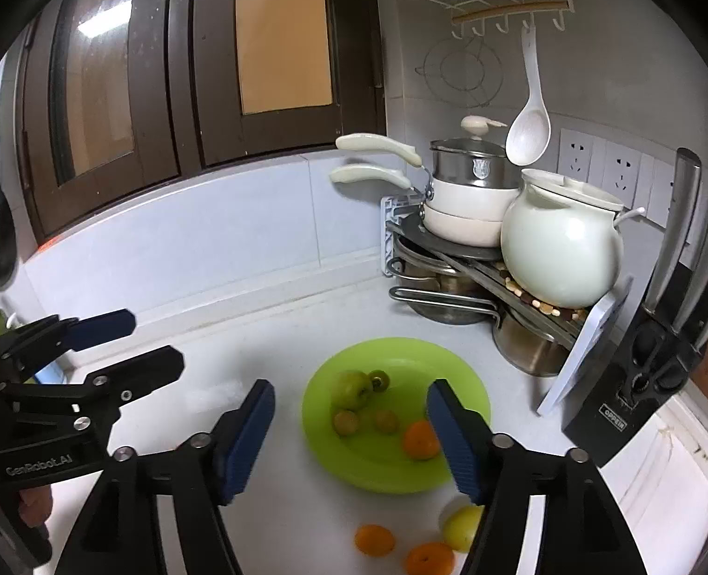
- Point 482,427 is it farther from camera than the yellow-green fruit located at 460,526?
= No
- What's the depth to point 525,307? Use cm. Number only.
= 27.3
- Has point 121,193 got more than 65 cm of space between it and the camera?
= No
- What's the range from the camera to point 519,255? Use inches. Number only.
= 10.5
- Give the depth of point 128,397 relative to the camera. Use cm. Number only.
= 8.8
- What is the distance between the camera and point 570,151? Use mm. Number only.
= 318
